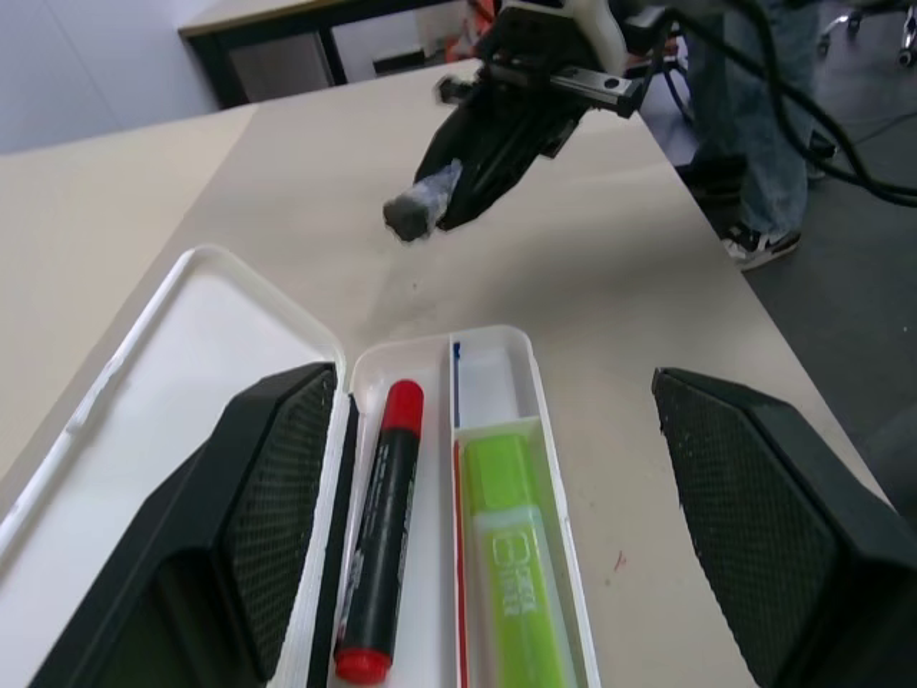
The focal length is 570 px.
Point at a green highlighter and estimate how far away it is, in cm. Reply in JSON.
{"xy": [526, 644], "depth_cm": 18.0}
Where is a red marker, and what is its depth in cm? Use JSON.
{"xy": [364, 652], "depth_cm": 18.6}
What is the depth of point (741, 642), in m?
0.073
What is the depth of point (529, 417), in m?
0.245
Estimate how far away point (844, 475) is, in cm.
6.4
